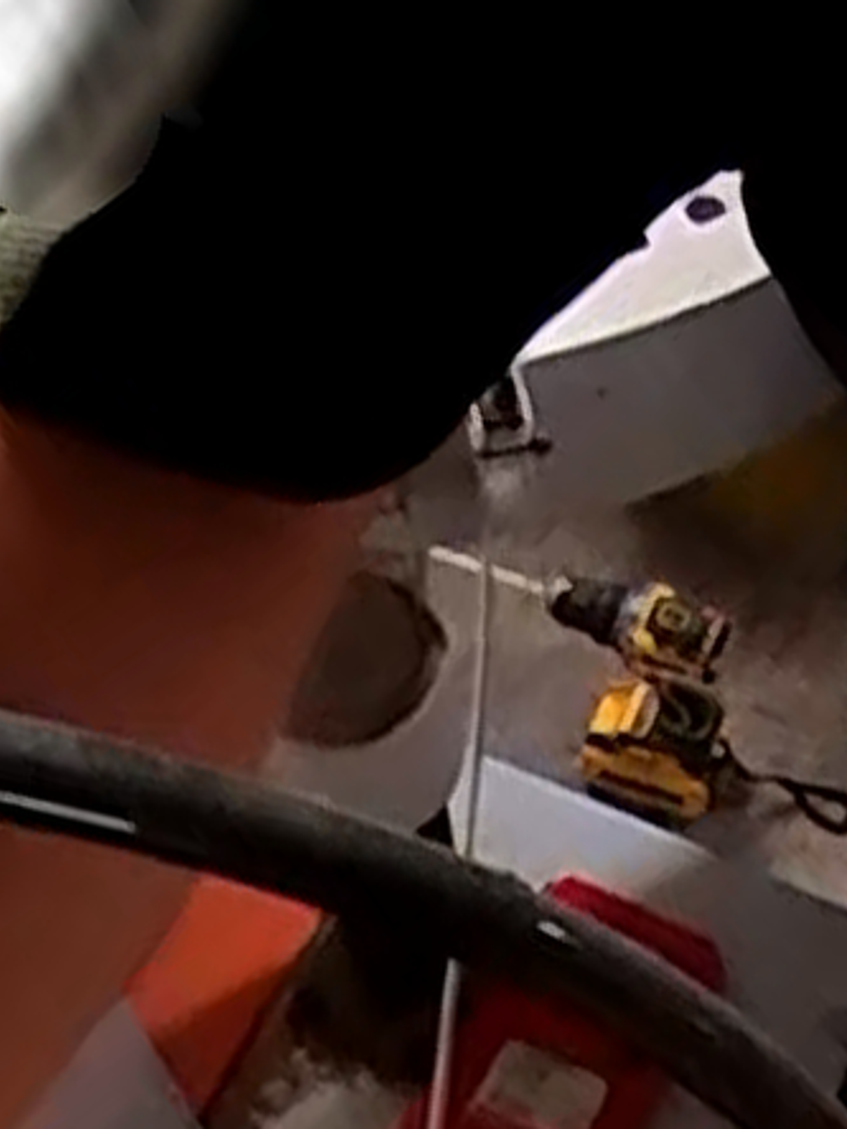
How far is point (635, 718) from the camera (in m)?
1.531
